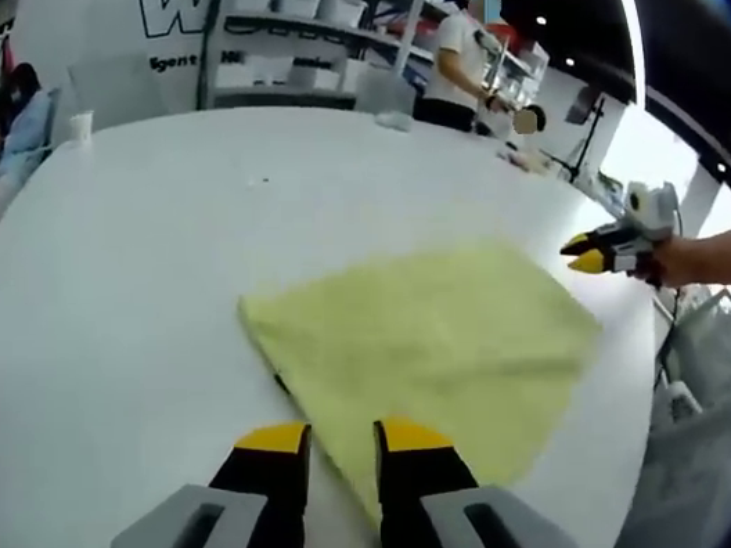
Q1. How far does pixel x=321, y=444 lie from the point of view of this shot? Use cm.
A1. about 14.8 centimeters

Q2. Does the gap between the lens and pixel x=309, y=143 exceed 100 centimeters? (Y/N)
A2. N

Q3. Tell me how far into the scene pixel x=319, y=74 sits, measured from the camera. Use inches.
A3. about 73.2 inches

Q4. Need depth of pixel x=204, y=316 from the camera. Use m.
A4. about 0.194 meters

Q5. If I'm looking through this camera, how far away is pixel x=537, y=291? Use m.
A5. about 0.333 meters

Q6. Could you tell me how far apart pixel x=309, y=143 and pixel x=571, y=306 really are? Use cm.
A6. about 55.1 centimeters

